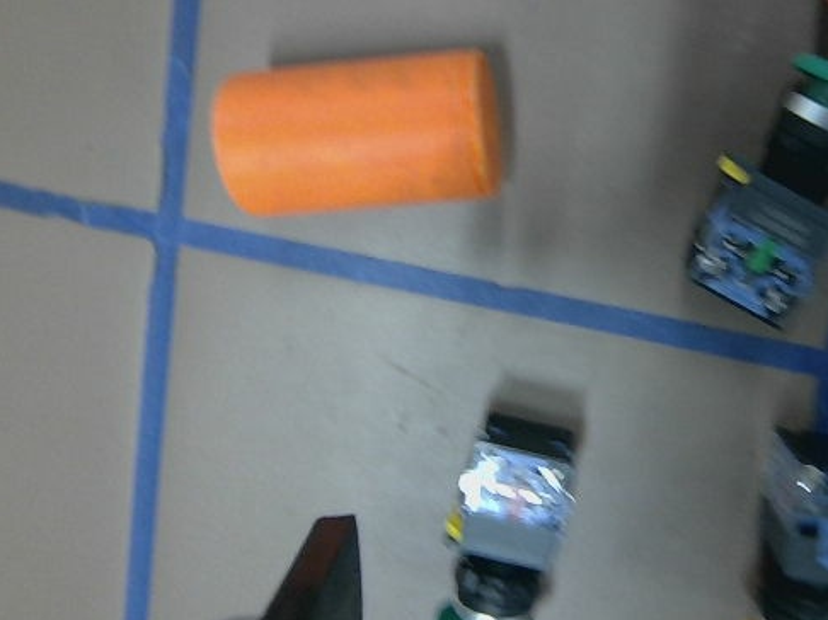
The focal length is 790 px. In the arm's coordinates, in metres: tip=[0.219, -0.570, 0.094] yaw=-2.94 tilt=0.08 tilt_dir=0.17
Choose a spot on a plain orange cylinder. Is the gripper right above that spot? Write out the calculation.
Plain orange cylinder: at (326, 137)
Spot straight below the gripper: (596, 385)
Gap right in the image ~ -0.079 m
Gap up in the image ~ 0.083 m
Image right, in the arm's axes = (cos(yaw), sin(yaw)) = (cos(-2.94), sin(-2.94)) = (-0.980, -0.200)
Image up, in the arm's axes = (-sin(yaw), cos(yaw)) = (0.200, -0.980)
Move = gap right * image right + gap up * image up = -0.079 * (-0.980, -0.200) + 0.083 * (0.200, -0.980) = (0.094, -0.066) m
Target = tip + move = (0.219, -0.570) + (0.094, -0.066) = (0.313, -0.636) m
Length of the move = sqrt(0.094**2 + (-0.066)**2) = 0.115 m
Lined up (within 0.02 m)? 0.115 >= 0.02, so no
